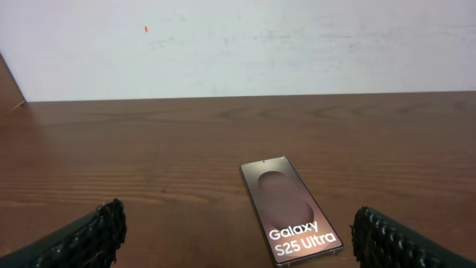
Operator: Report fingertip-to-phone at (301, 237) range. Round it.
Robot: 19 cm
